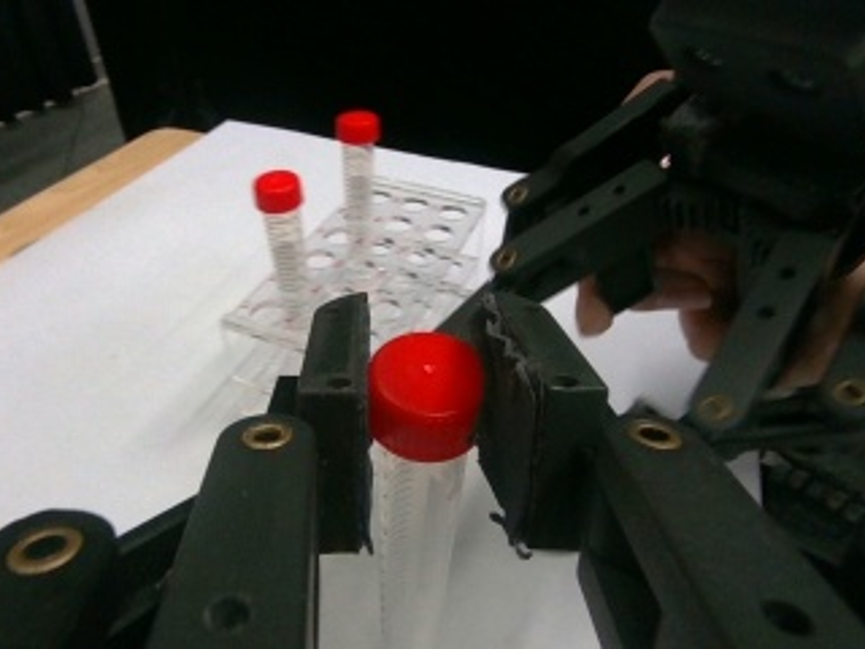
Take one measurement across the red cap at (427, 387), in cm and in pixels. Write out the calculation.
Real size ≈ 1.9 cm
Opposite edges: (427, 333), (427, 461)
Apparent size = 461 − 333 = 128 px
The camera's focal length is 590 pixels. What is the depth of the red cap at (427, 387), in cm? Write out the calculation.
Depth = focal length × real size / apparent size = 590 × 1.9 / 128 = 8.8 cm
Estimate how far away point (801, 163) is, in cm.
13.2
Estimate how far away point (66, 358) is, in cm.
35.4
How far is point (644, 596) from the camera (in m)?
0.066
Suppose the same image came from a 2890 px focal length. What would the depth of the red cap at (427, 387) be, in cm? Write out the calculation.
Depth = focal length × real size / apparent size = 2890 × 1.9 / 128 = 42.9 cm
